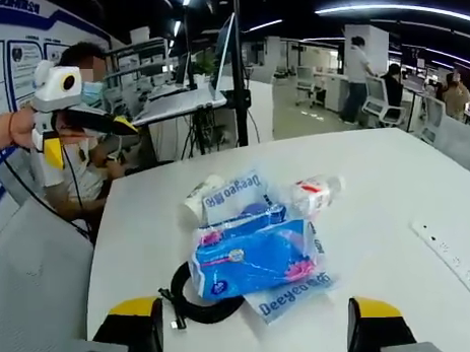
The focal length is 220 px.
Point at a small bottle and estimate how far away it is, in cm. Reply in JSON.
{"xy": [315, 193], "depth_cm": 34.1}
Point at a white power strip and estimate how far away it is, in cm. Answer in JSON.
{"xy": [429, 235], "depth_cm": 30.5}
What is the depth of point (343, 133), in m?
0.716
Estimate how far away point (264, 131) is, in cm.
209.8
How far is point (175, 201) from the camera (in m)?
0.426
